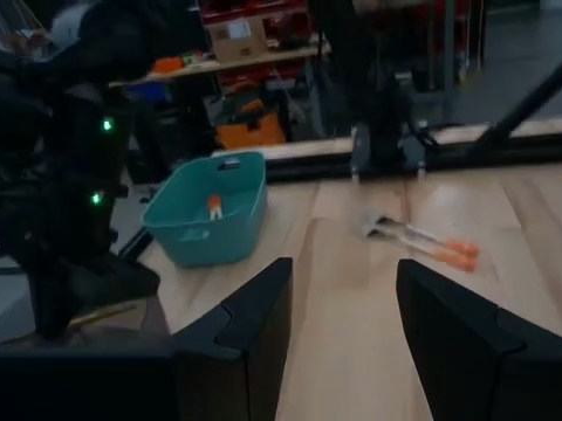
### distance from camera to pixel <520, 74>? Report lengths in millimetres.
3288 mm

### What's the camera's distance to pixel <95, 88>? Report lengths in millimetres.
298 mm

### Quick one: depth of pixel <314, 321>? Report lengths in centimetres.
39.3 cm

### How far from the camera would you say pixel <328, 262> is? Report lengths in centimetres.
46.9 cm

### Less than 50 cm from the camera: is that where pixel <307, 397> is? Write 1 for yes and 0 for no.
1

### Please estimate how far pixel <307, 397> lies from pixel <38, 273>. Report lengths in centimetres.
23.9 cm

